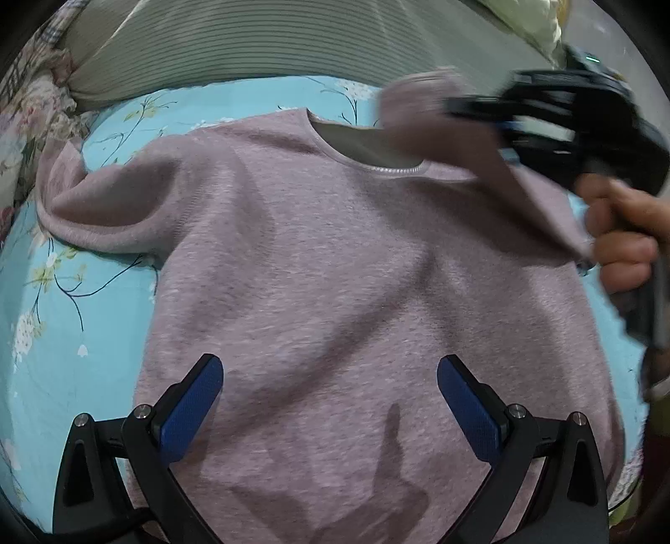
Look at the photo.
Need to know the nearer one: the surface at (318, 142) or the surface at (533, 319).
Answer: The surface at (533, 319).
From the camera's viewpoint, is the surface at (255, 113) closer in than the surface at (107, 260)?
Answer: No.
Find the distance between the surface at (479, 363) and the camera. A rough figure will do.
Answer: 16 cm.
distance camera the surface at (115, 232)
A rough figure will do.
Answer: 16 cm.
Camera-to-surface at (519, 340) range? A rough figure will do.
Answer: 17 cm.
Can you estimate how far the surface at (107, 260) is from the surface at (318, 142)? A rough figure will do.
Answer: 22 cm.
